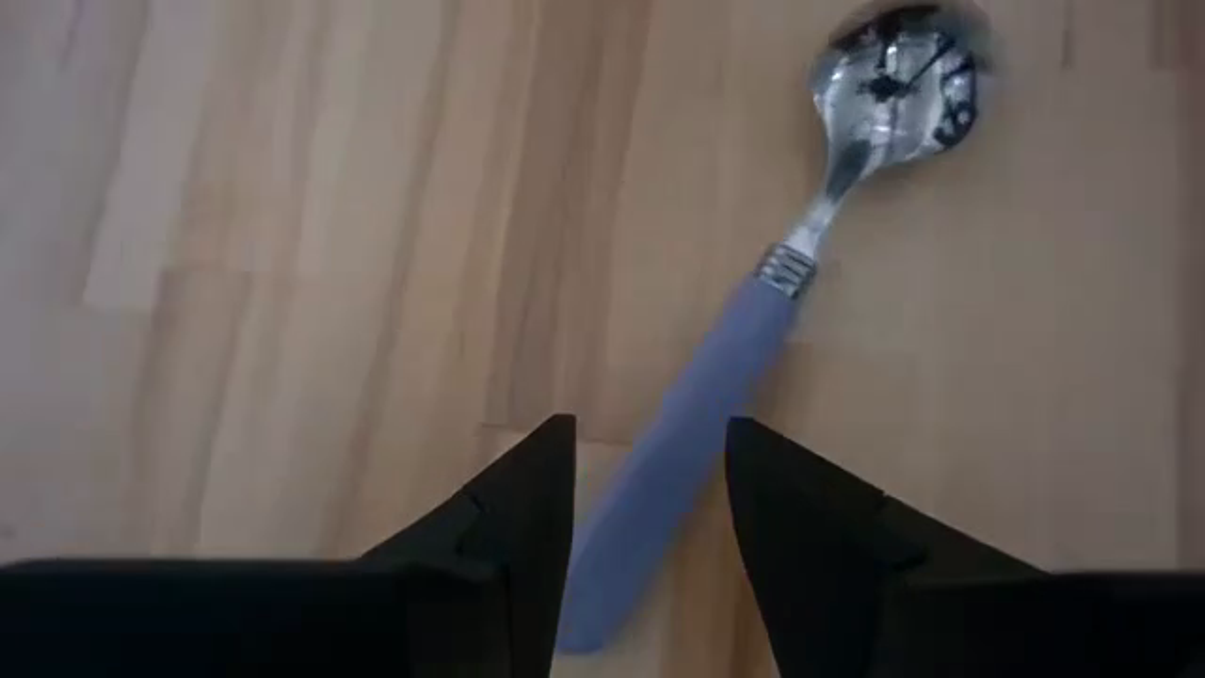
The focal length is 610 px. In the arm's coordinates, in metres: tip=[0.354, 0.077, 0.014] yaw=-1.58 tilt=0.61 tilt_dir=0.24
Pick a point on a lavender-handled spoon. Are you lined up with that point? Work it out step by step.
Lavender-handled spoon: at (754, 356)
Going straight down, the gripper lands at: (670, 456)
Gap right in the picture ≈ 0.019 m
Gap up in the picture ≈ 0.020 m
Picture right, in the arm's axes = (cos(yaw), sin(yaw)) = (cos(-1.58), sin(-1.58)) = (-0.009, -1.000)
Picture up, in the arm's axes = (-sin(yaw), cos(yaw)) = (1.000, -0.009)
Move = gap right × picture right + gap up × picture up = 0.019 × (-0.009, -1.000) + 0.020 × (1.000, -0.009) = (0.020, -0.019) m
New position = tip + move = (0.354, 0.077) + (0.020, -0.019) = (0.374, 0.058) m
Length of the move = √(0.020² + (-0.019)²) = 0.028 m
Lined up (within 0.02 m)? 0.028 ≥ 0.02, so no
